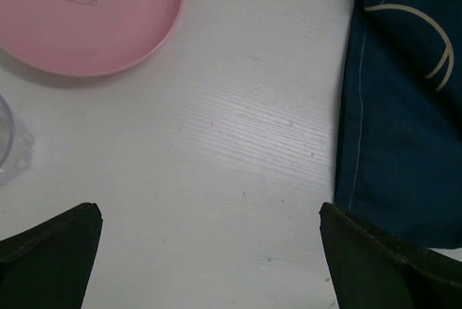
How much reach is still needed along the approach axis to get level with the navy-blue cloth placemat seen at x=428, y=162? (Unit: cm) A rough figure will do.
Answer: 20 cm.
Distance of the pink plate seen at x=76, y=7 from the gripper fingertips? (Unit: cm) A rough figure will do.
Answer: 31 cm.
How far to the side of the end effector does the navy-blue cloth placemat lie? (Unit: cm) A rough figure will do.
Answer: Right: 25 cm.
